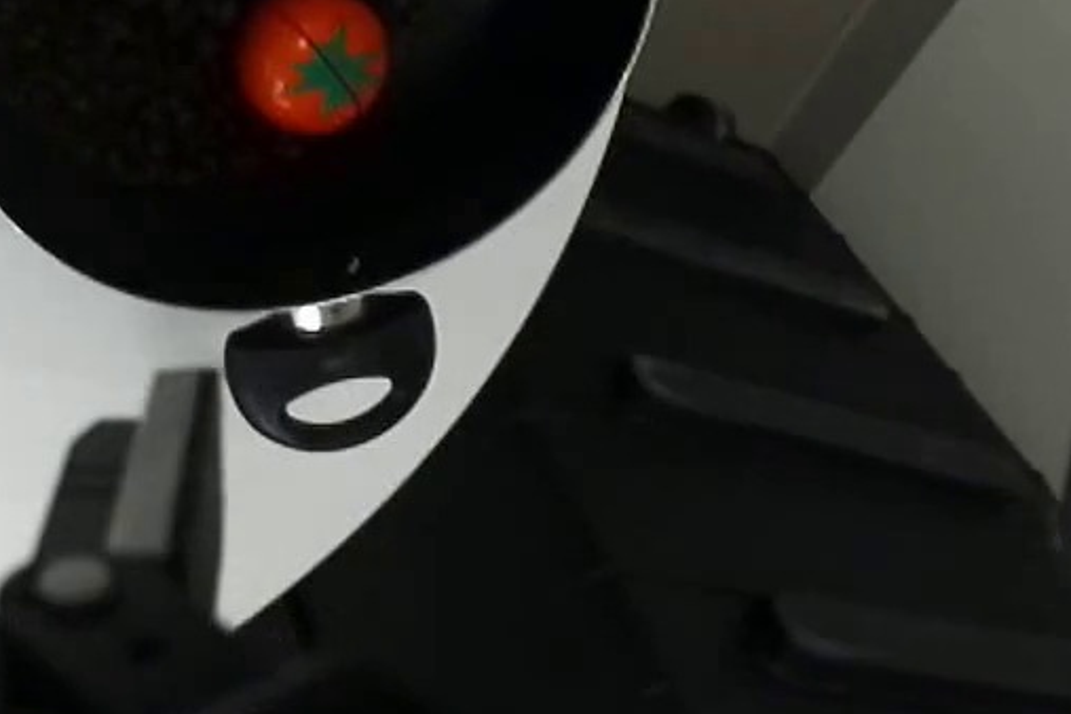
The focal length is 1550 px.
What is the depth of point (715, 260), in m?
1.35
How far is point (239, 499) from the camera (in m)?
0.78
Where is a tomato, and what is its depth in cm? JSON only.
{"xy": [313, 45], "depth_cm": 58.9}
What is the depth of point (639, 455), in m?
1.06
